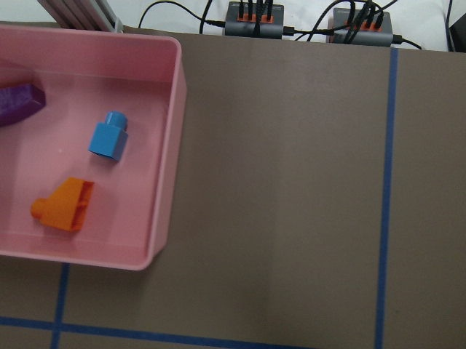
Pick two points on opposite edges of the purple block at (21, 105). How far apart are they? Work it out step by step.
Physical size ≈ 4.3 cm
Edge pixels: (18, 86), (24, 119)
Size in the image = sqrt((24 - 18)^2 + (119 - 86)^2) = 34 px
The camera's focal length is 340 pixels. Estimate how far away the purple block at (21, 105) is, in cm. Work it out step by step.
Distance = focal length * physical size / size in the image = 340 * 4.3 / 34 = 43.0 cm
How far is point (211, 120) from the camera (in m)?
0.446
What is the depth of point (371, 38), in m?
0.535
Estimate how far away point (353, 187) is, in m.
0.431
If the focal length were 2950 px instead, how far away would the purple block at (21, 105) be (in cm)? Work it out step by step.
Distance = focal length * physical size / size in the image = 2950 * 4.3 / 34 = 373.1 cm
